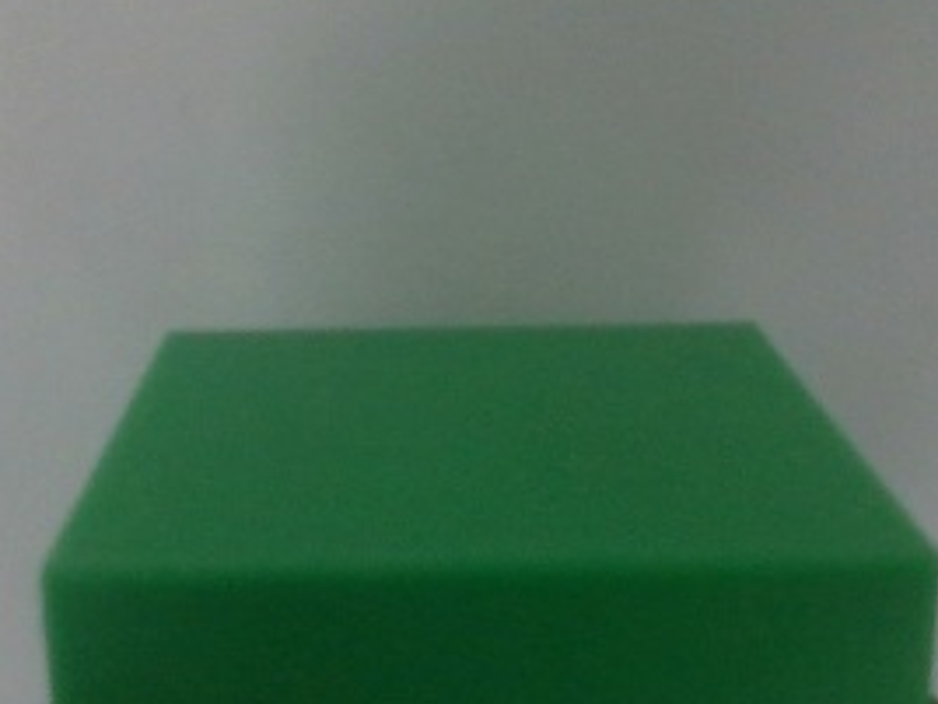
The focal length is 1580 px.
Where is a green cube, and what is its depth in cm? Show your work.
Location: (491, 660)
Edge pixels: (50, 686), (929, 686)
Apparent size = 929 - 50 = 879 px
Physical size ~ 5.3 cm
Distance from the camera = focal length * physical size / apparent size = 1580 * 5.3 / 879 = 9.5 cm
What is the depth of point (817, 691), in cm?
9.6
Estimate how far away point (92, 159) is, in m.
0.160
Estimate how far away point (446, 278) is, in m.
0.165
